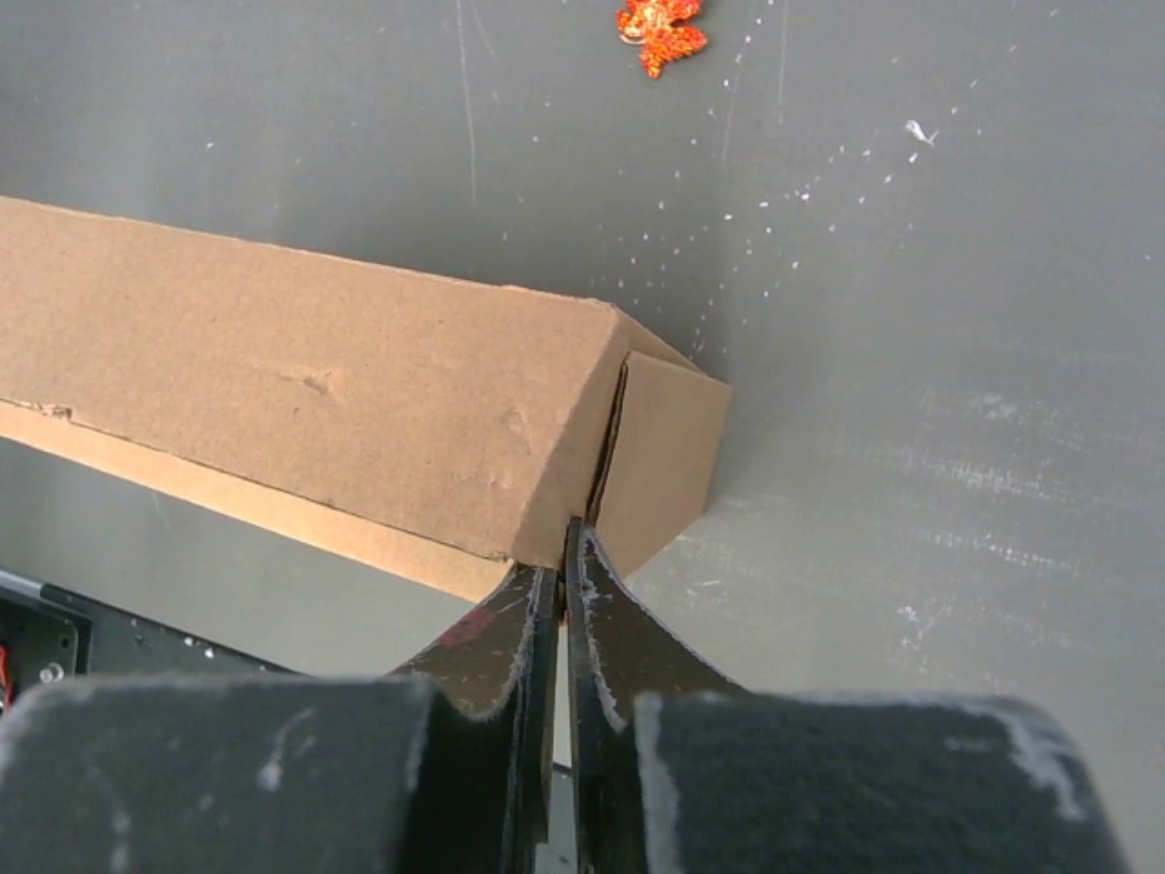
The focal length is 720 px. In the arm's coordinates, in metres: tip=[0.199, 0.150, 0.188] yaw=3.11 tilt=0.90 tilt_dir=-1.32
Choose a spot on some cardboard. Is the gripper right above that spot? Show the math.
Cardboard: pixel (410, 423)
Spot straight below the gripper: (695, 484)
Offset right in the image ≈ -0.037 m
Offset up in the image ≈ 0.025 m
Image right, in the arm's axes = (cos(yaw), sin(yaw)) = (cos(3.11), sin(3.11)) = (-1.000, 0.032)
Image up, in the arm's axes = (-sin(yaw), cos(yaw)) = (-0.032, -1.000)
Move = offset right × image right + offset up × image up = -0.037 × (-1.000, 0.032) + 0.025 × (-0.032, -1.000) = (0.036, -0.026) m
New position = tip + move = (0.199, 0.150) + (0.036, -0.026) = (0.235, 0.124) m
Distance to move = √(0.036² + (-0.026)²) = 0.044 m
Lined up (within 0.02 m)? 0.044 ≥ 0.02, so no
